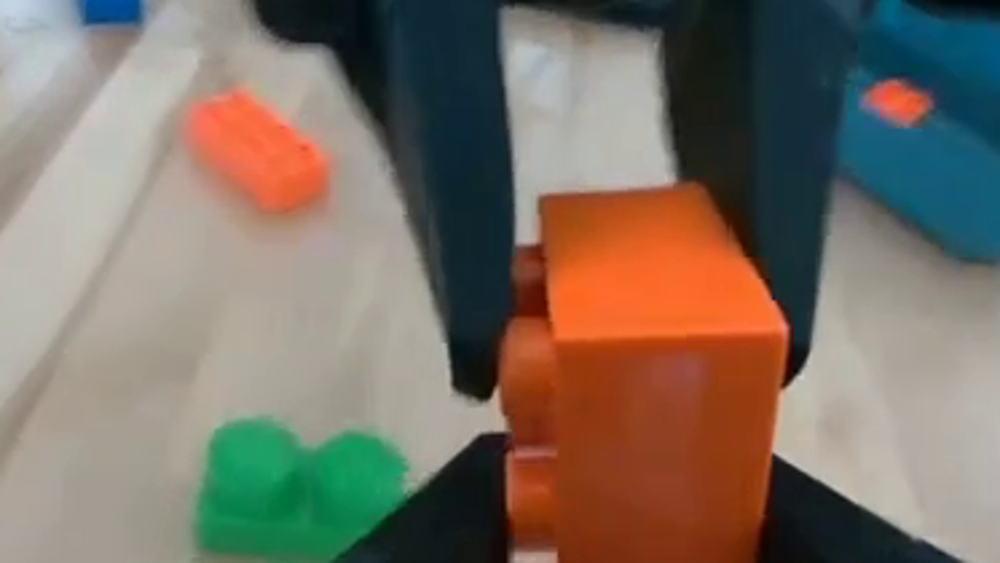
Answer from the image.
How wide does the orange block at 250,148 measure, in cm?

3.6

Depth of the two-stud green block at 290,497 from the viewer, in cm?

26.0

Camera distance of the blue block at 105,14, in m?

0.456

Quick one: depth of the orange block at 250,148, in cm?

38.0

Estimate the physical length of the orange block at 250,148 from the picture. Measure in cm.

7.2

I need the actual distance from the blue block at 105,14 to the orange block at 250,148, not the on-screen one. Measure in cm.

15.4

